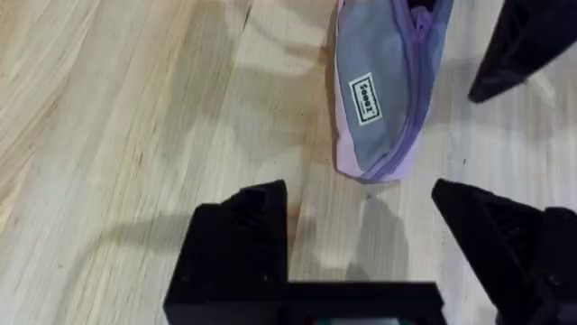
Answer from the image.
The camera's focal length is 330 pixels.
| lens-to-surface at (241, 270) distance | 119 mm. |
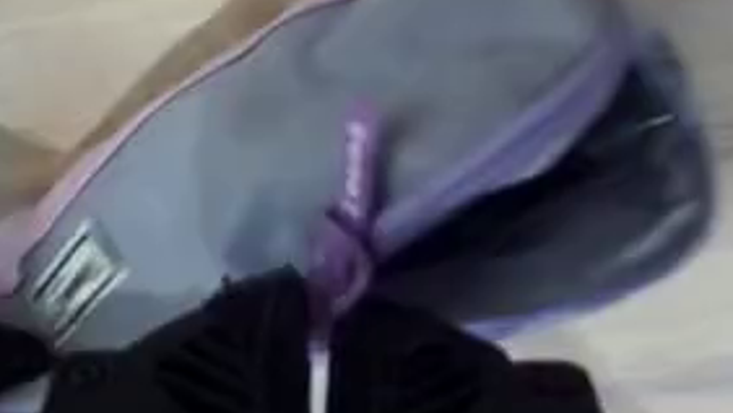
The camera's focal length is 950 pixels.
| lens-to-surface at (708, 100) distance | 290 mm. |
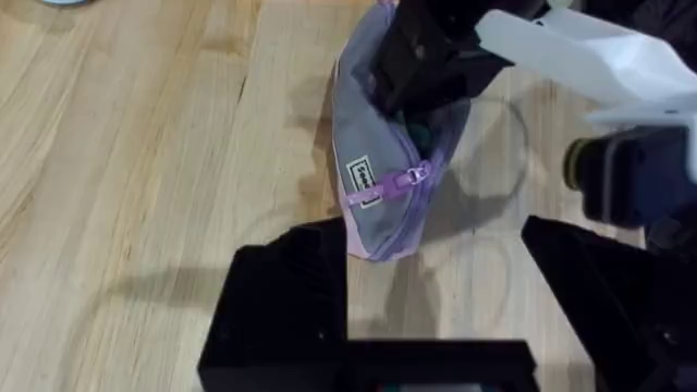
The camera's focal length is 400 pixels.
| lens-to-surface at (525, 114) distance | 440 mm. |
